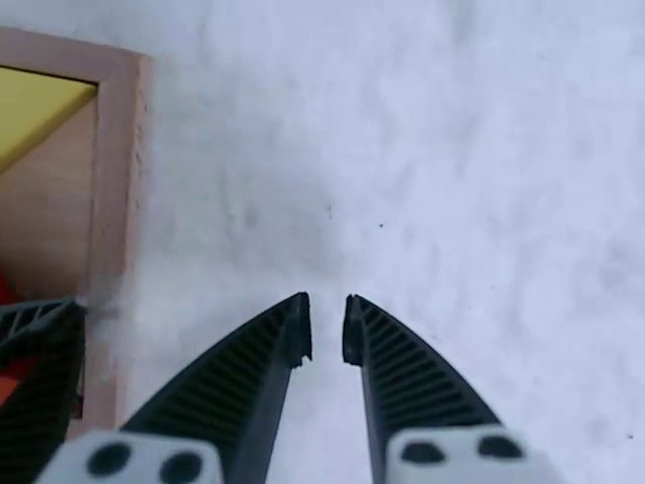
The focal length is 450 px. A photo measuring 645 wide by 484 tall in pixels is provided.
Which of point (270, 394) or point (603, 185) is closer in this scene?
point (270, 394)

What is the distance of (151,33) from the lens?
0.122m

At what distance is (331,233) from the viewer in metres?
0.135

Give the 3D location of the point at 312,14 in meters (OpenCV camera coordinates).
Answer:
(-0.005, -0.060, 0.120)

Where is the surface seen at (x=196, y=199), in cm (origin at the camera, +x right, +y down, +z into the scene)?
(-4.0, -1.3, 13.3)

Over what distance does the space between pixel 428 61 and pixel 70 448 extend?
11.7cm

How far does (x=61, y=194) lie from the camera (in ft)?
0.429

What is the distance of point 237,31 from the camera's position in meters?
0.122

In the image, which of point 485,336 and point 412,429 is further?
point 485,336

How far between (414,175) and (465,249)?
2.7 cm

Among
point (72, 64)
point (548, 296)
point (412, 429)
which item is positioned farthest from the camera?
point (548, 296)

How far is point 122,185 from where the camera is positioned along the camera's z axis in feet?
0.411

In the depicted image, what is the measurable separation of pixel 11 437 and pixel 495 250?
13.4 centimetres

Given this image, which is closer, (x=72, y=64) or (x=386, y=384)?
(x=386, y=384)

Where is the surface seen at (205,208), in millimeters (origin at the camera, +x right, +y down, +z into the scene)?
(-38, -10, 134)

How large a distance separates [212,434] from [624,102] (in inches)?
5.17

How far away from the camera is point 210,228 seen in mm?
135

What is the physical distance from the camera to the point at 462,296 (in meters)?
0.139

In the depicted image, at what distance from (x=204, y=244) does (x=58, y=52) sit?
6.2 centimetres

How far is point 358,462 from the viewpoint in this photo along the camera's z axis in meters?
0.154

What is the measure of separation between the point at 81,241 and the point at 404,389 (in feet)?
0.337

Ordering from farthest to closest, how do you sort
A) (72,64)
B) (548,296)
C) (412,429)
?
(548,296) > (72,64) > (412,429)

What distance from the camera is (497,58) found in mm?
122
